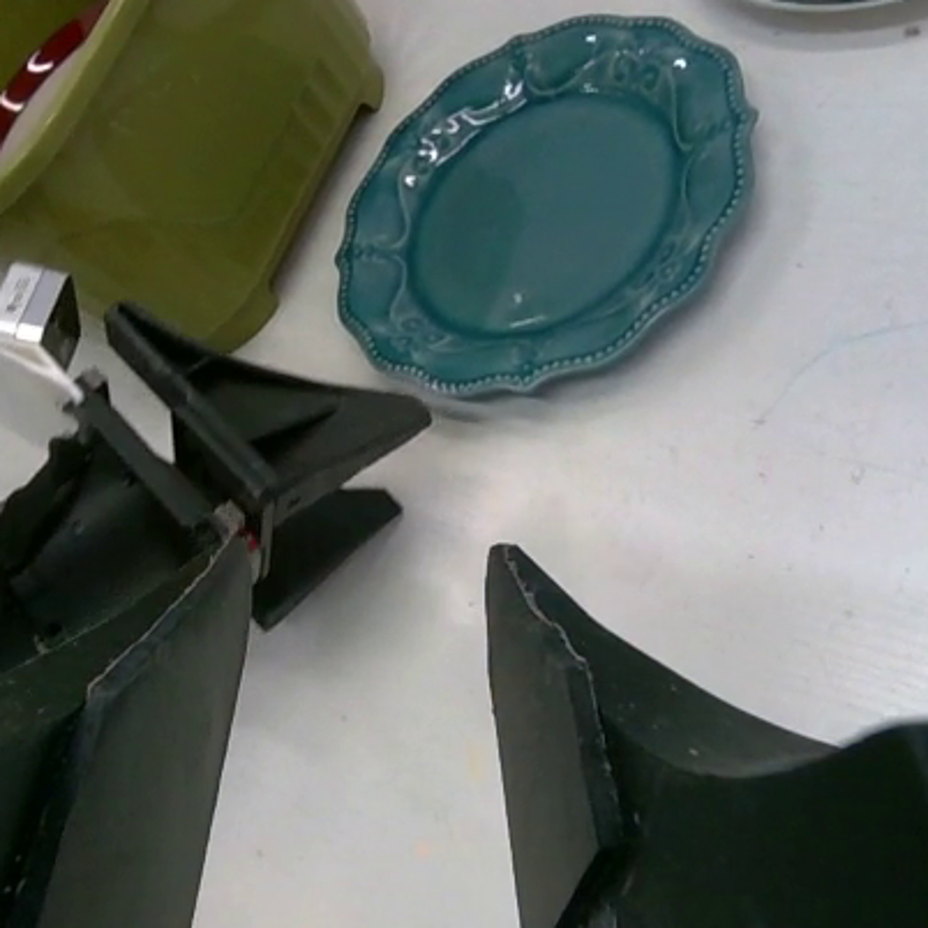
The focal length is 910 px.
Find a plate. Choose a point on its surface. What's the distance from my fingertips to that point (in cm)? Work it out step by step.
Where the fingertips would meet: pixel (366, 562), depth ≈ 14.9 cm
Plate: pixel (555, 199), depth ≈ 42.3 cm
Forward = object depth − fingertip depth = 42.3 − 14.9 = 27.4 cm
Right of the fingertips ≈ 7.7 cm
Down from the fingertips ≈ -13.9 cm
Total distance = √(forward² + right² + down²) = √(27.4² + 7.7² + (-13.9)²) = 31.7 cm
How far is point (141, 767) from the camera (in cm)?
9.0
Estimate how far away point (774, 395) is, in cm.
33.7
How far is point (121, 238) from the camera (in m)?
0.412
